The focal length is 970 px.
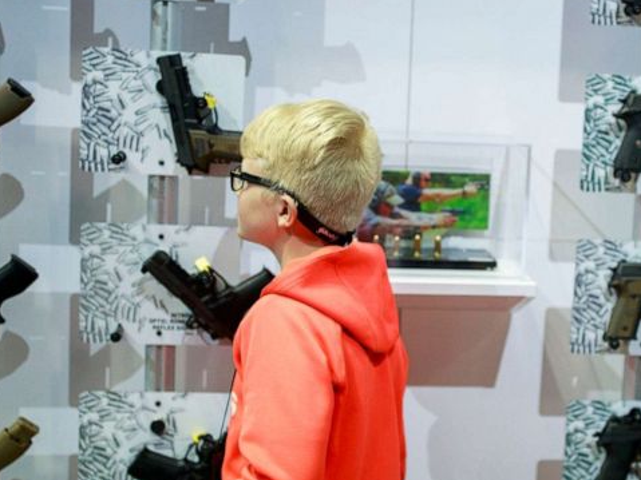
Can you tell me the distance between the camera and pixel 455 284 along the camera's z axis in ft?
7.90

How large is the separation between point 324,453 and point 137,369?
3.89 ft

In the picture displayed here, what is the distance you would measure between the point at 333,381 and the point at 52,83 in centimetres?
136

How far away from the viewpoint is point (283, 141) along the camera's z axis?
1.79m

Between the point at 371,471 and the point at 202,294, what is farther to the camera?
the point at 202,294

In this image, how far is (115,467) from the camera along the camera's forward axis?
2.56 metres

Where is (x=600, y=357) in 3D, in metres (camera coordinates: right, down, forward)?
(0.81, 0.34, 2.73)

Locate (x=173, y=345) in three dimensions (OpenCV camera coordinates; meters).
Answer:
(-0.37, 0.27, 2.57)

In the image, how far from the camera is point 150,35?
251 cm

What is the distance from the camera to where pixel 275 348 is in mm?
1688

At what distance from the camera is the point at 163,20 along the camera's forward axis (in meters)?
2.47

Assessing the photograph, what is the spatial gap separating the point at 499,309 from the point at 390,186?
50 cm

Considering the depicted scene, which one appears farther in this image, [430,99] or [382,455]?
[430,99]

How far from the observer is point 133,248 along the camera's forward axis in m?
2.47

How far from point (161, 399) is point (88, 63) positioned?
0.85 metres

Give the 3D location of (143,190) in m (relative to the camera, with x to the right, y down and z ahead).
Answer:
(-0.47, -0.13, 2.69)

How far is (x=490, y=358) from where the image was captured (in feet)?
8.95

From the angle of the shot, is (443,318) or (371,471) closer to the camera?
(371,471)

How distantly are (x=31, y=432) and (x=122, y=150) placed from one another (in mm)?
754

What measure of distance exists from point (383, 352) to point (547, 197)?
3.42 feet

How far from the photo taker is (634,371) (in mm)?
2582
